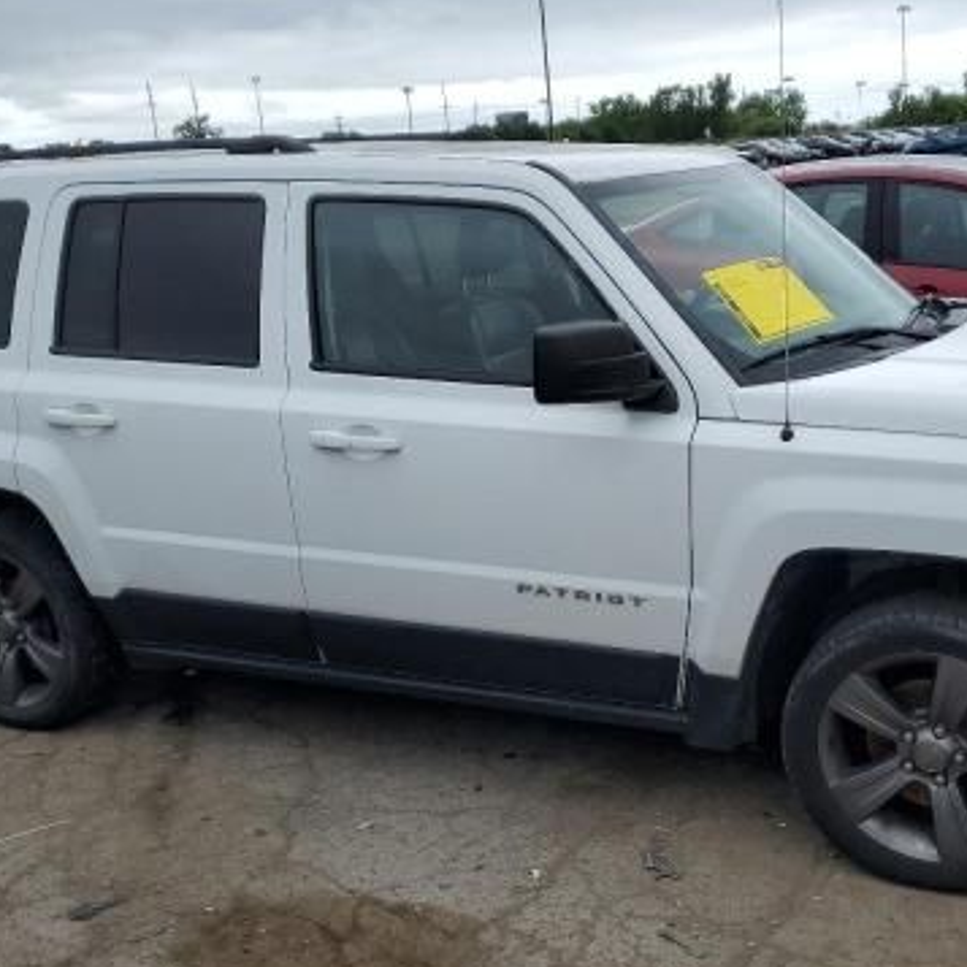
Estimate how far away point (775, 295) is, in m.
4.105
